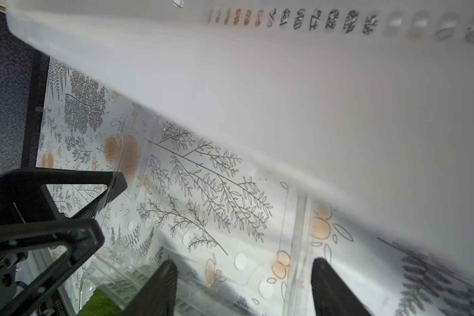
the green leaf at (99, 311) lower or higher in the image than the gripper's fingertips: lower
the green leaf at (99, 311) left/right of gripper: left
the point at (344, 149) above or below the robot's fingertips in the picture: above
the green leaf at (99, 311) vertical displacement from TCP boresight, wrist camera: 2.6 inches down
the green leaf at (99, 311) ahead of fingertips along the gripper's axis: 0.8 inches
